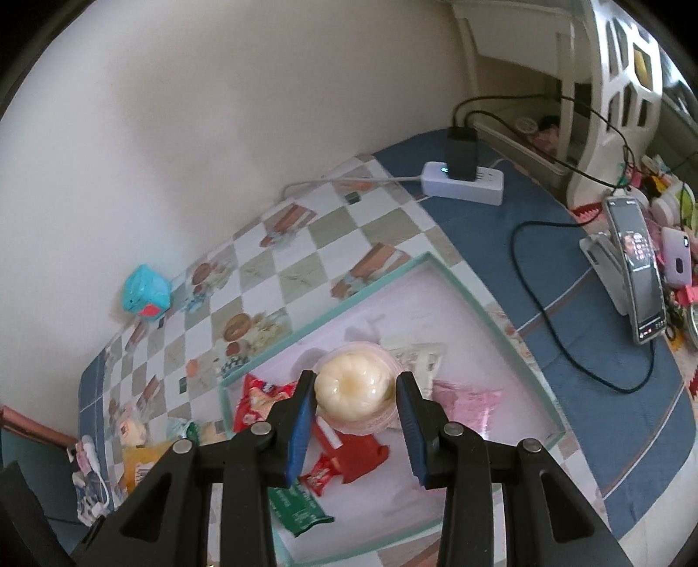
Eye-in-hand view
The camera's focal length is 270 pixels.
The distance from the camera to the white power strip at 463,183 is 311 millimetres.
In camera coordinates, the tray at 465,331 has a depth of 254 millimetres.
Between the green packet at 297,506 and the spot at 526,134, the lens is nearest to the green packet at 297,506.
